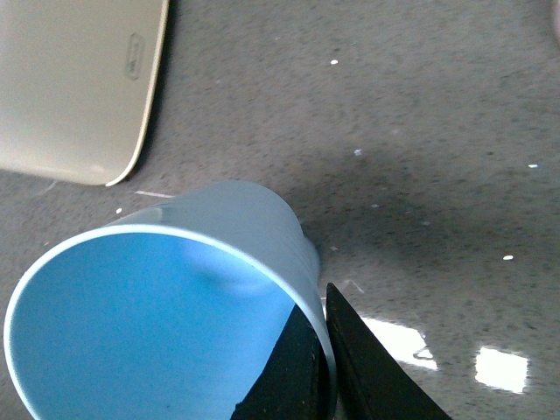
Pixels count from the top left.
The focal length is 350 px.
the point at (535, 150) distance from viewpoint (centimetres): 21.9
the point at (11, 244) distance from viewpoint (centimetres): 42.1
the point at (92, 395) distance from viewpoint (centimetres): 10.1
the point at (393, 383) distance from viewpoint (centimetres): 6.4
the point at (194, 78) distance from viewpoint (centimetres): 33.2
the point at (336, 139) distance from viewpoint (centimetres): 27.2
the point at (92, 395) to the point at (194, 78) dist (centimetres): 29.6
